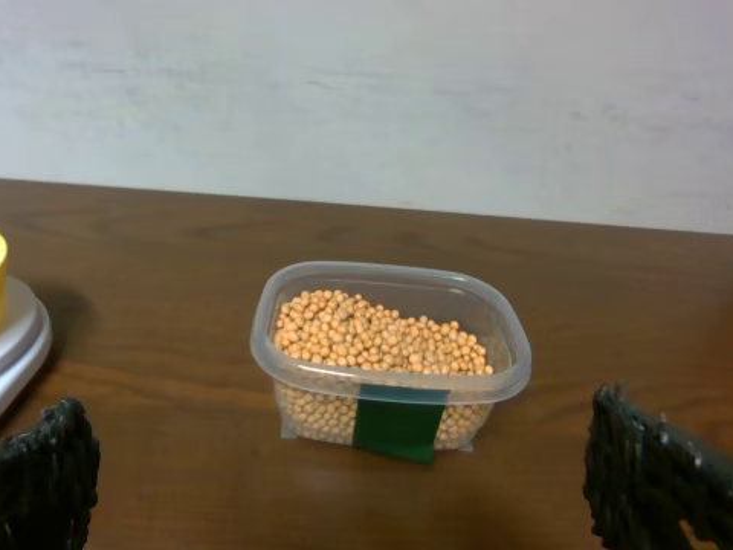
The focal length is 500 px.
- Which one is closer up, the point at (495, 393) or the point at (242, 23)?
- I'd say the point at (495, 393).
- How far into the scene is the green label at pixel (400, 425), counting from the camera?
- Roughly 276 mm from the viewpoint.
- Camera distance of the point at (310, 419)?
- Its depth is about 284 mm.
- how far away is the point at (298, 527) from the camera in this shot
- I'd say 252 mm.
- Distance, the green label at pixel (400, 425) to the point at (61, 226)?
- roughly 432 mm
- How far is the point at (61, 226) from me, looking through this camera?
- About 502 mm.
